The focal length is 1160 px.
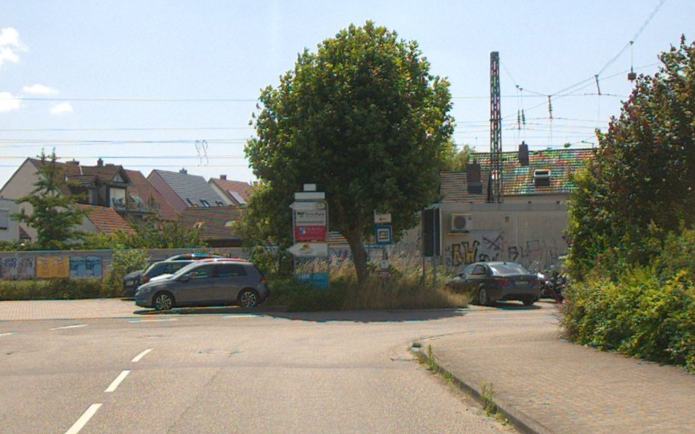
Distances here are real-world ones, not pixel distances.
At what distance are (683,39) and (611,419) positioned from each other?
37.6 ft

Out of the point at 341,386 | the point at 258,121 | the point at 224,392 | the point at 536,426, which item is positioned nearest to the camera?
the point at 536,426

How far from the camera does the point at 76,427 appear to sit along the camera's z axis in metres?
11.2

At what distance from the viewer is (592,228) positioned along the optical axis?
2384 centimetres

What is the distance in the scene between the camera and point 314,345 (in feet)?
74.9

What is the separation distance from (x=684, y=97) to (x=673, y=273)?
15.4 feet

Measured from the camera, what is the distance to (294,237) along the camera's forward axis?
1608 inches

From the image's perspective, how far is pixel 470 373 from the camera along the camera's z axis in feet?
51.5

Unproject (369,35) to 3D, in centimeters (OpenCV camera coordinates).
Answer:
(74, -576, 3915)

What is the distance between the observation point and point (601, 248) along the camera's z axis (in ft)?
76.1

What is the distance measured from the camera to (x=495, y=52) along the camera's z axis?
213 feet

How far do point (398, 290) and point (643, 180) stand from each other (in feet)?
60.2

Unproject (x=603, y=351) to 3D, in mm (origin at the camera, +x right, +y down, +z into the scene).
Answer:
(3819, 1926, 17466)

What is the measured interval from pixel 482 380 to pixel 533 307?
23.8 metres

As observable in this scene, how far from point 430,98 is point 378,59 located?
275 cm

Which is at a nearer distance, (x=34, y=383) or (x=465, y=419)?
(x=465, y=419)

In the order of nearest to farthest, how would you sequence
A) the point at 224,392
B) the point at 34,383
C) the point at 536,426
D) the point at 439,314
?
the point at 536,426, the point at 224,392, the point at 34,383, the point at 439,314

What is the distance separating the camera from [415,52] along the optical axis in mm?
39652

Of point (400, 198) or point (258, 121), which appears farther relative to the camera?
point (258, 121)

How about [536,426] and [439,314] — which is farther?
[439,314]

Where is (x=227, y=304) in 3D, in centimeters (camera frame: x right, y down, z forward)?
(-401, 277, 3849)

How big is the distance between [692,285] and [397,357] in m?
5.35

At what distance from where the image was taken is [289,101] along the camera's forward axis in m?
39.4
